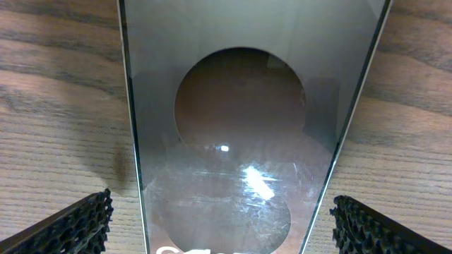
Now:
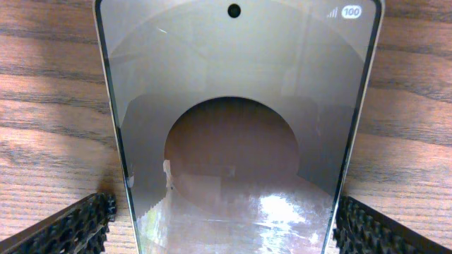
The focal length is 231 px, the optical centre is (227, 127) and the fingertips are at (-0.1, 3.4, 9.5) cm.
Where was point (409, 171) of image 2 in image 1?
[400, 135]
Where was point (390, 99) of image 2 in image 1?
[393, 63]
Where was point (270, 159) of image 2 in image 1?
[277, 115]
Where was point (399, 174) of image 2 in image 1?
[391, 138]
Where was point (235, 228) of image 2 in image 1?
[237, 182]
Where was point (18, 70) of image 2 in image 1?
[19, 6]
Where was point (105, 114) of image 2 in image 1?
[114, 62]
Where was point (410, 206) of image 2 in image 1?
[397, 168]
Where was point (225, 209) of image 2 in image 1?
[230, 162]
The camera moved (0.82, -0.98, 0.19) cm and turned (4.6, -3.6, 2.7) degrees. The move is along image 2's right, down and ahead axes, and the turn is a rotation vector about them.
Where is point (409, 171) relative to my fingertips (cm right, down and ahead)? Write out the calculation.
Same point in image 1: (400, 135)
Lens distortion: small
With the camera's turn undone = (400, 135) rotated by (-4.6, 3.6, -2.7) degrees = (425, 146)
Disparity in y = 146 - 171 = -25 px
Pixels from centre = 146 - 127 = 19 px
Depth = (focal length · move down - pixels from centre · move ahead) / disparity = (231 · (-0.98) - 19 · 0.19) / (-25) = (-226.38 - 3.61) / (-25) = -229.99 / (-25) = 9.2 cm
Right of the camera = (x - centre x) · depth / focal length = (409 - 227) · 9.2 / 231 = 7.2 cm
Down from the camera = (y - centre y) · depth / focal length = (171 - 127) · 9.2 / 231 = 1.8 cm
Offset = (right, down, depth) - fingertips = (7.2, 1.8, 9.2) - (-0.1, 3.4, 9.5) = (7.3, -1.6, -0.3) cm
If I closed now, would that point be between the fingertips? no
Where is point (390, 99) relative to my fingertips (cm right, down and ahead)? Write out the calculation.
Same point in image 1: (393, 63)
Lens distortion: small
With the camera's turn undone = (393, 63) rotated by (-4.6, 3.6, -2.7) degrees = (409, 72)
Disparity in y = 72 - 99 = -27 px
Pixels from centre = 72 - 127 = -55 px
Depth = (focal length · move down - pixels from centre · move ahead) / disparity = (231 · (-0.98) - (-55) · 0.19) / (-27) = (-226.38 - (-10.45)) / (-27) = -215.93 / (-27) = 8.0 cm
Right of the camera = (x - centre x) · depth / focal length = (390 - 227) · 8.0 / 231 = 5.6 cm
Down from the camera = (y - centre y) · depth / focal length = (99 - 127) · 8.0 / 231 = -1.0 cm
Offset = (right, down, depth) - fingertips = (5.6, -1.0, 8.0) - (-0.1, 3.4, 9.5) = (5.7, -4.4, -1.5) cm
If I closed now, would that point be between the fingertips? no
